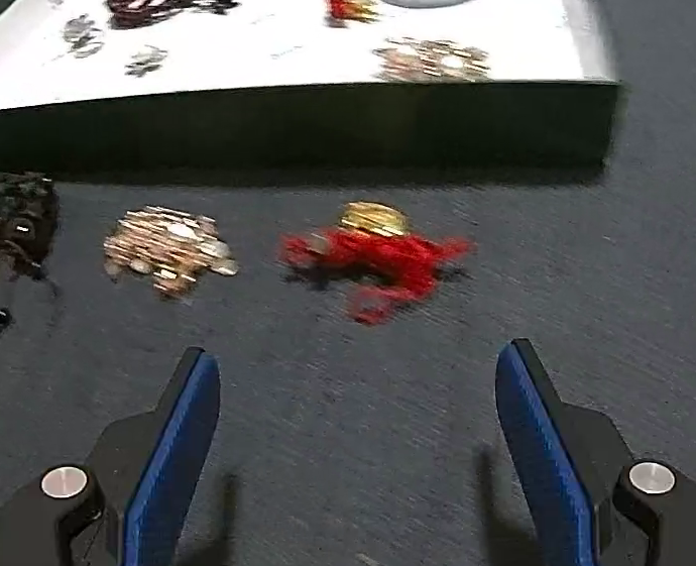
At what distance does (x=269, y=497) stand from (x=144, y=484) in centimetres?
6.9

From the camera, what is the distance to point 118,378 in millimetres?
173

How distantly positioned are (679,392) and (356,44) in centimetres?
19.9

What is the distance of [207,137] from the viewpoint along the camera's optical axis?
0.209 meters

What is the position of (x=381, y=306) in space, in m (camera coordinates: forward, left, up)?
(0.175, -0.009, -0.007)

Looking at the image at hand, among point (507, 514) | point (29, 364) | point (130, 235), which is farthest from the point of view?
point (130, 235)

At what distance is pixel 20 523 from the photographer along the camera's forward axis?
0.069m

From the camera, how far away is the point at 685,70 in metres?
0.223

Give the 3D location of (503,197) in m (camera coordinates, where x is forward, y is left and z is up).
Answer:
(0.194, -0.050, 0.027)

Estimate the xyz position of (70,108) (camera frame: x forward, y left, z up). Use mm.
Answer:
(205, 103, 62)

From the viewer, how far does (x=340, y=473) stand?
147 mm

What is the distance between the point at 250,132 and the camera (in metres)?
0.204

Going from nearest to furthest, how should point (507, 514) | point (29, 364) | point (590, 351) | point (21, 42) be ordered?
point (507, 514) → point (590, 351) → point (29, 364) → point (21, 42)

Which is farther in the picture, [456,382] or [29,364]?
[29,364]

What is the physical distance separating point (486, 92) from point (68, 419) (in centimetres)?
15.9

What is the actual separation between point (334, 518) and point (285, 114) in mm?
125

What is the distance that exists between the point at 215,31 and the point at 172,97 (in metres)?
0.116

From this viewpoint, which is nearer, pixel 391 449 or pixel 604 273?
pixel 391 449

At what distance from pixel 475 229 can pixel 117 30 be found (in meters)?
0.247

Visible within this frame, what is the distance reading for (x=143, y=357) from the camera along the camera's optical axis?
0.576 feet

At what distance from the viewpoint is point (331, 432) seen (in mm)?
154

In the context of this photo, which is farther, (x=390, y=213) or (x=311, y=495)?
(x=390, y=213)

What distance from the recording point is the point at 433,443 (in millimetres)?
148
